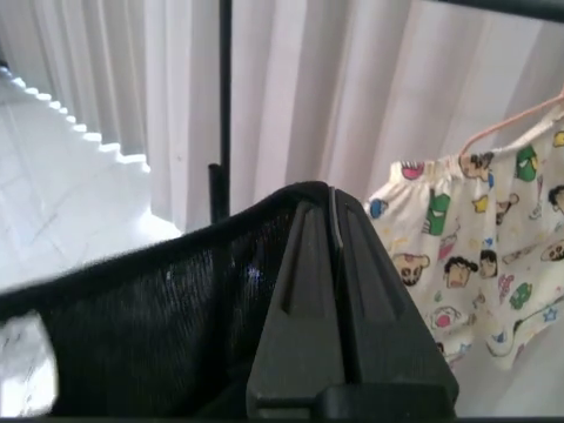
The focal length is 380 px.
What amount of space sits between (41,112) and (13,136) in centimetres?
36.3

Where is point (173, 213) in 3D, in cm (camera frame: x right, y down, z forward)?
(-51.9, 0.7, 182.9)

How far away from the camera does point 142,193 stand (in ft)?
6.377

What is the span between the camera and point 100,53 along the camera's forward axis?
6.891 ft

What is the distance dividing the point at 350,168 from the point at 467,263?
2.448 feet

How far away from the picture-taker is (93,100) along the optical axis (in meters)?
2.375

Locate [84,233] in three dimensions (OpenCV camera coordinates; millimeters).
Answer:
(-871, 95, 1690)

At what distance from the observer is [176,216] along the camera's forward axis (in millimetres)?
1794

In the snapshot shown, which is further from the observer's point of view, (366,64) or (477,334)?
(366,64)

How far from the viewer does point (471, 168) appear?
17.12 inches

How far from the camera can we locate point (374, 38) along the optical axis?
3.666ft

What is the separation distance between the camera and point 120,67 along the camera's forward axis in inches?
80.66

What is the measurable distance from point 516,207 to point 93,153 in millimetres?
2268

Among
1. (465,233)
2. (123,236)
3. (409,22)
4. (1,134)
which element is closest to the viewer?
(465,233)

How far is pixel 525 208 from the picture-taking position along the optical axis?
1.531ft

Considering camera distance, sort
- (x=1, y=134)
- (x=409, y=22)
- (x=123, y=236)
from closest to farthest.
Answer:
(x=409, y=22)
(x=123, y=236)
(x=1, y=134)

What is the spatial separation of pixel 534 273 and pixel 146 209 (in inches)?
65.16

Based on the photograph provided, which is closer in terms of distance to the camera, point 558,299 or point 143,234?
point 558,299

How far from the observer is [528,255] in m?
0.515

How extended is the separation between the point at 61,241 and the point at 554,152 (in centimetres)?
175.8

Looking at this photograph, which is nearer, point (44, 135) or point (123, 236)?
point (123, 236)

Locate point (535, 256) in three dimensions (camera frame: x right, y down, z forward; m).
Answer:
(0.355, 0.063, 0.519)

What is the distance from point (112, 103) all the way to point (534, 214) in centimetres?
228.0
